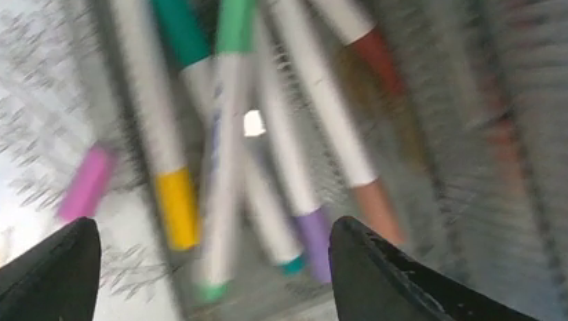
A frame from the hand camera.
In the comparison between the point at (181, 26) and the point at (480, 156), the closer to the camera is the point at (480, 156).
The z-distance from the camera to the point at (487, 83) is 161 millimeters.
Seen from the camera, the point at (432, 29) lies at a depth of 175 millimeters.
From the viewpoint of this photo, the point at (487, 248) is 197 millimeters away.
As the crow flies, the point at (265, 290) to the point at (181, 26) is 116 millimeters.
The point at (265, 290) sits 257 millimeters from the camera.
